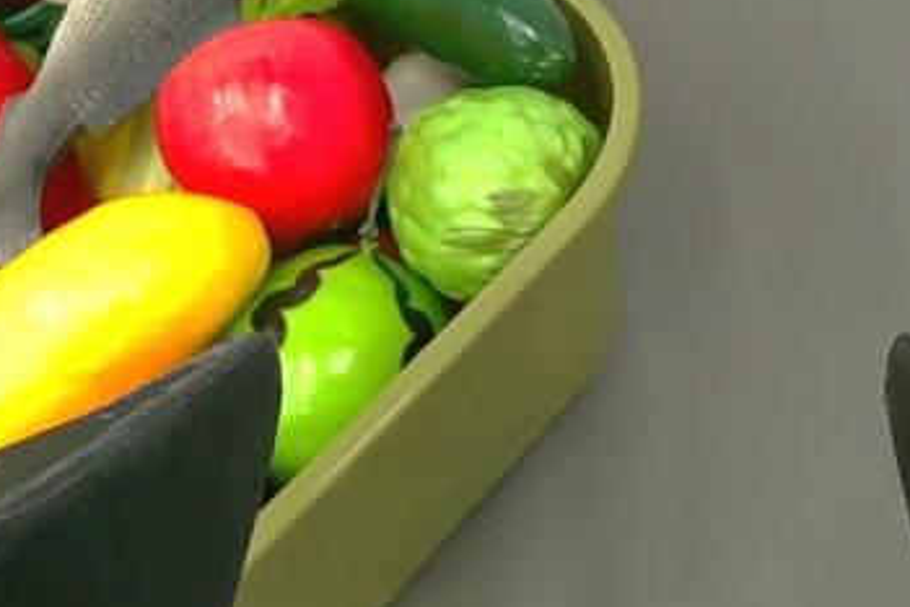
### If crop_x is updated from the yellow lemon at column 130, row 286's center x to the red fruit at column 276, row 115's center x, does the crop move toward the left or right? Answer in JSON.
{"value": "right"}

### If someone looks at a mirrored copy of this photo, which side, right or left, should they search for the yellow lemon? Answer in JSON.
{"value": "right"}

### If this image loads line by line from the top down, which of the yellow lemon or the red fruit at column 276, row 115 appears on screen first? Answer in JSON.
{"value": "the red fruit"}

